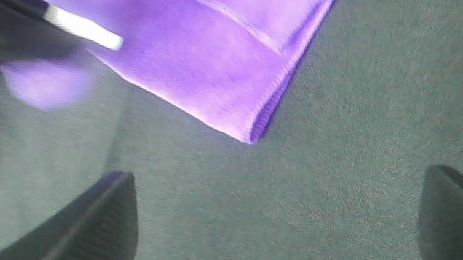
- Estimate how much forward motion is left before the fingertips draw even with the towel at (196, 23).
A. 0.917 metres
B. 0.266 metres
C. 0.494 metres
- B
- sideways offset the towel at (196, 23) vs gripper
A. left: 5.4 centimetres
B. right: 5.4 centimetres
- A
